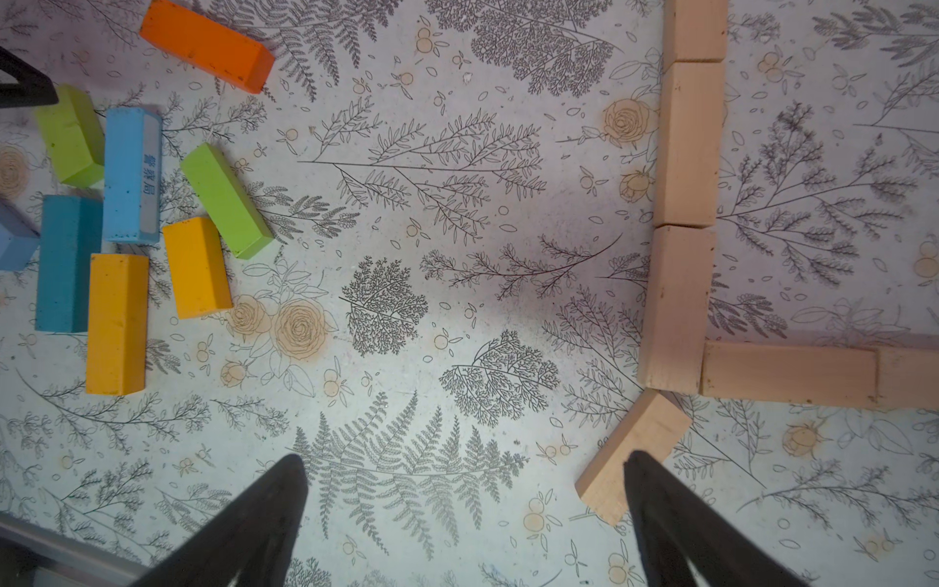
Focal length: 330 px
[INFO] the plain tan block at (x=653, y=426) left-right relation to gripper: Right
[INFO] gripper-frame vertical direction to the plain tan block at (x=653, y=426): Down
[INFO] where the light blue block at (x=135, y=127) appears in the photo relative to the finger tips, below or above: Above
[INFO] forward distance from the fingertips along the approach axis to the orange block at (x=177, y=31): 213mm
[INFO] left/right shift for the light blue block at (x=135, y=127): Left 233mm
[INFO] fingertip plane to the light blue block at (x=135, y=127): 189mm
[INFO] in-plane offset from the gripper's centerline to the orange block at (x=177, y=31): Left 201mm, then up 134mm
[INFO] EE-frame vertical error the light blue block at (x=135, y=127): Up 79mm
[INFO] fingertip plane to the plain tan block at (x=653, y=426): 77mm
